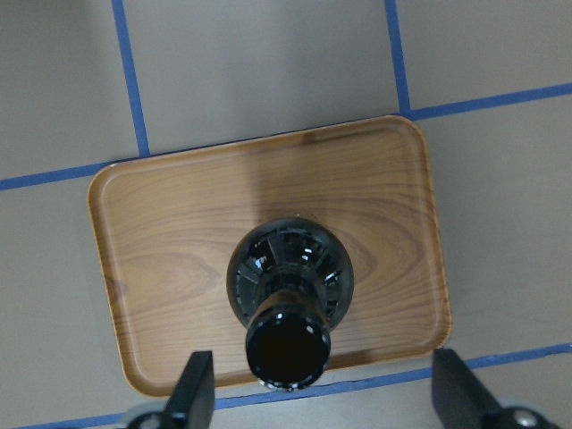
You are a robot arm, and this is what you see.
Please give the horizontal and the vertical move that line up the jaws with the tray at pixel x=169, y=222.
12.3 centimetres to the left and 2.7 centimetres up
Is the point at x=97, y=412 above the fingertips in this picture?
no
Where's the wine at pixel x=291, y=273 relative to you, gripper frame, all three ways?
1.1 centimetres to the left, 2.8 centimetres up and 3.4 centimetres forward
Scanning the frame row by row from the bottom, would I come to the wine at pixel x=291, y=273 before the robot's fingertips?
no
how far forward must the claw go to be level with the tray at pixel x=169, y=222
22.8 centimetres
